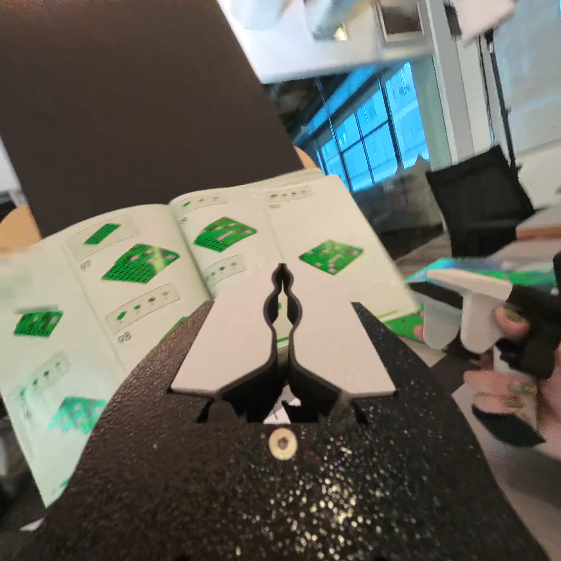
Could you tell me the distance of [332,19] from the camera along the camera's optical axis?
2372 millimetres

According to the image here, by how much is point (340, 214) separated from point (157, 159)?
0.216m

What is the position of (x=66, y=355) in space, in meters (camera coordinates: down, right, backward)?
(0.058, -0.164, -0.181)

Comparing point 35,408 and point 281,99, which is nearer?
point 35,408

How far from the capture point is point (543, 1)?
98.09 inches

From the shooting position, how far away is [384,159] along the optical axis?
4750mm

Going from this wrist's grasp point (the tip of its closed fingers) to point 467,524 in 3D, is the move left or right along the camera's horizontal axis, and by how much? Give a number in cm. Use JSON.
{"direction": "right", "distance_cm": 3.1}

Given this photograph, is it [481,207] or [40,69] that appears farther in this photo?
[481,207]

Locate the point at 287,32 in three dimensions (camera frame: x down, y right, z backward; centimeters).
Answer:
(-252.9, 7.6, -239.8)

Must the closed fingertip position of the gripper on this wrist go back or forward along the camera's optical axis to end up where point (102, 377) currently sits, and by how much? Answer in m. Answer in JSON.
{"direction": "forward", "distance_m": 0.031}

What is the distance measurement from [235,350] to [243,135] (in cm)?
29.6

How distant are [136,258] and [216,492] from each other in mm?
207

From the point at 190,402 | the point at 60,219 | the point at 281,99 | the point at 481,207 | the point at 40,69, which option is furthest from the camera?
the point at 281,99

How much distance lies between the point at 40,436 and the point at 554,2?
481.5 centimetres

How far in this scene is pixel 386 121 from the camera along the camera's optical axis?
4400 millimetres

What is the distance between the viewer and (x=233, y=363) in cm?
7.1

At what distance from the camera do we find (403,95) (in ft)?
13.089

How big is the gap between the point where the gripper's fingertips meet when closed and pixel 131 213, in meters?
0.172

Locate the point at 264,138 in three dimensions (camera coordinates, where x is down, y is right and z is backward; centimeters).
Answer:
(-18.0, -2.0, -29.7)

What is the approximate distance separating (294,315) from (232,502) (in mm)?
63

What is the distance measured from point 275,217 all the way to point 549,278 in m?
0.487

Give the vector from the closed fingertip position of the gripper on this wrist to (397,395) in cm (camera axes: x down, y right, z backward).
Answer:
(4.0, 3.1, 8.1)

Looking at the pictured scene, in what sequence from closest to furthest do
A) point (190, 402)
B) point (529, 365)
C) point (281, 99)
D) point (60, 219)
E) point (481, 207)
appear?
point (190, 402) < point (529, 365) < point (60, 219) < point (481, 207) < point (281, 99)

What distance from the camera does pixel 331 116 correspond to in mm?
4783

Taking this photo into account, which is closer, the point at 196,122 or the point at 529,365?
the point at 529,365

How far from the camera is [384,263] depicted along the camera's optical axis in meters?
0.265

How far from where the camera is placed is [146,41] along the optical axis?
280 millimetres
